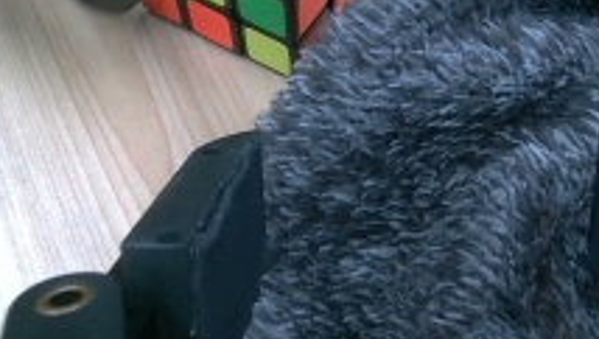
The depth at the grey fleecy cloth at pixel (485,214) is 106 millimeters.
The depth at the surface at (40,71) is 183 millimeters.
The depth at the surface at (510,337) is 103 millimeters.
The depth at the surface at (121,203) is 164 millimeters.
The depth at the surface at (348,130) is 106 millimeters.
The depth at the surface at (43,250) is 159 millimeters.
The distance between the camera and the surface at (491,169) comes out to 108 millimeters.
